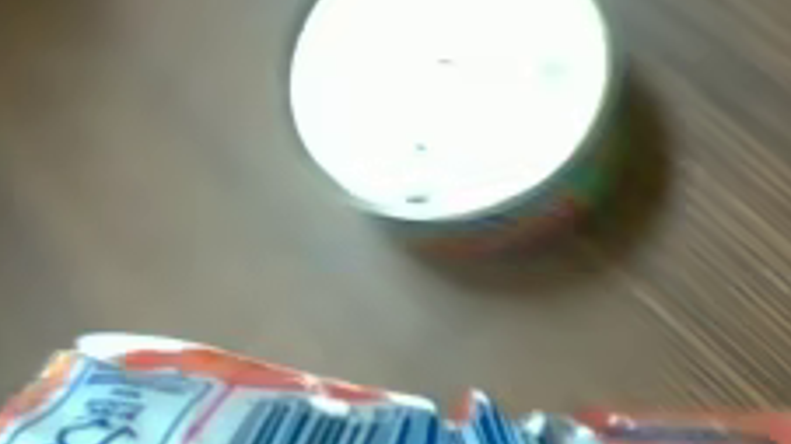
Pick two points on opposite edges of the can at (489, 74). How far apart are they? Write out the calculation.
True size ≈ 7.2 cm
Endpoints: (303, 142), (606, 32)
Size in the image = √((606 - 303)² + (142 - 32)²) = 322 px
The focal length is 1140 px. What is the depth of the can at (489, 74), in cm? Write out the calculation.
Distance = focal length × true size / size in the image = 1140 × 7.2 / 322 = 25.5 cm
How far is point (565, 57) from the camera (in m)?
0.246
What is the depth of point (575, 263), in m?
0.267
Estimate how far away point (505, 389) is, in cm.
26.3
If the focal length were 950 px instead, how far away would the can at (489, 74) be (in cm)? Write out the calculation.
Distance = focal length × true size / size in the image = 950 × 7.2 / 322 = 21.2 cm
